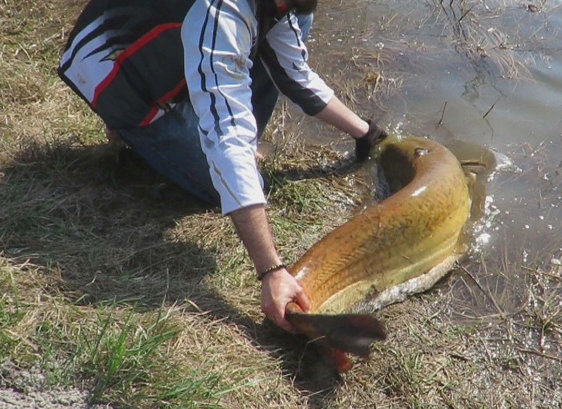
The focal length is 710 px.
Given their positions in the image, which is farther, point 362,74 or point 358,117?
point 362,74

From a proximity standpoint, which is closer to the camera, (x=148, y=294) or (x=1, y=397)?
(x=1, y=397)

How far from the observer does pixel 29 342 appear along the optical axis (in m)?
2.55

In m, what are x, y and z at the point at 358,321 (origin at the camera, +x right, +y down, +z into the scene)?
(0.27, 0.41, 2.52)

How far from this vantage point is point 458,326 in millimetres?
3336

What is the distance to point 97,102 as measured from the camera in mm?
3613

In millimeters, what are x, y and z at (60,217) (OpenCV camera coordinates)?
(-1054, 63, 3465)

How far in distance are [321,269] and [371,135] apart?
1.56 metres

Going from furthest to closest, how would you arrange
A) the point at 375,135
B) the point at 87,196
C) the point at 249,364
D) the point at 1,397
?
the point at 375,135
the point at 87,196
the point at 249,364
the point at 1,397

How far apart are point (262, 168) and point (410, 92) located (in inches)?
66.5

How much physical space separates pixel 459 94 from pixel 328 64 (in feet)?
3.45

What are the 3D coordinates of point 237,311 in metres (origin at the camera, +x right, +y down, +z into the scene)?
(-0.18, 0.46, 3.07)

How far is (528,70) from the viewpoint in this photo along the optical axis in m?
5.64

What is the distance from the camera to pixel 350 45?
19.3ft

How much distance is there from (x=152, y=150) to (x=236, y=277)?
0.90 metres

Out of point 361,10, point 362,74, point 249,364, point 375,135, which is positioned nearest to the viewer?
point 249,364

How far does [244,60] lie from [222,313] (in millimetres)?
1078

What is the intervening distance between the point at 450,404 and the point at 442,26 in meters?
4.19

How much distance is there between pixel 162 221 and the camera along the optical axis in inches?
143

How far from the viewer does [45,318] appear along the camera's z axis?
270 centimetres

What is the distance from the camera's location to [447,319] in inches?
134

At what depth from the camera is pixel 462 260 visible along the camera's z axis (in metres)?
3.81
